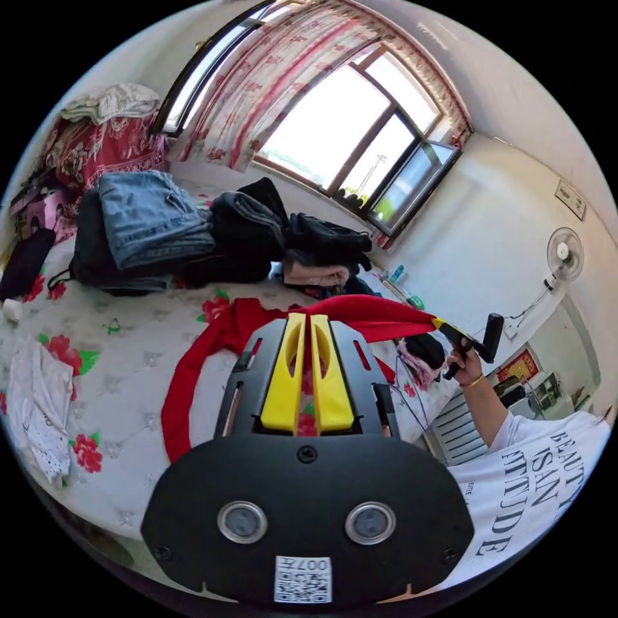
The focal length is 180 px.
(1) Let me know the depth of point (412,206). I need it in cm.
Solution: 181.3 cm.
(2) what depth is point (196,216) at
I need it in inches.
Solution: 18.2 in.
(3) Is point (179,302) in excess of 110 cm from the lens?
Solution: Nope.
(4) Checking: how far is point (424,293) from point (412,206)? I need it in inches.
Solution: 43.8 in.
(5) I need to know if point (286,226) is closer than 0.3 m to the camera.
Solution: Nope.
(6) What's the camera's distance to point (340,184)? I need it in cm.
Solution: 194.1 cm.
